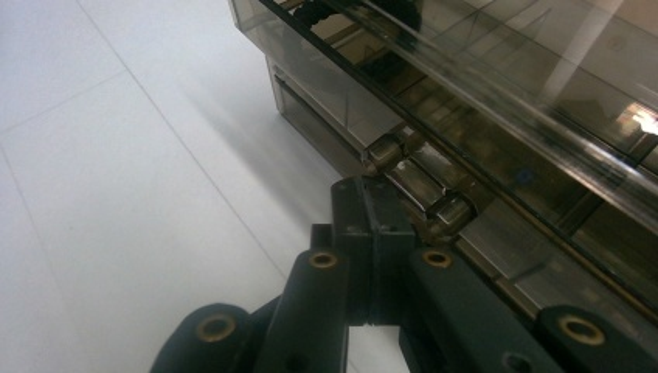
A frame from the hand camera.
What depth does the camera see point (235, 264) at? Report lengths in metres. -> 0.173 metres
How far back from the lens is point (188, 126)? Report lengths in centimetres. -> 21.8 centimetres
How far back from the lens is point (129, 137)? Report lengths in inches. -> 8.5 inches
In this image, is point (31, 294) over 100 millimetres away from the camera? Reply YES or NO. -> YES
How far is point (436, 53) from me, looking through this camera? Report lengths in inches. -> 3.9 inches
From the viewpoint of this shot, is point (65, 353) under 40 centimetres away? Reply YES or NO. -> YES
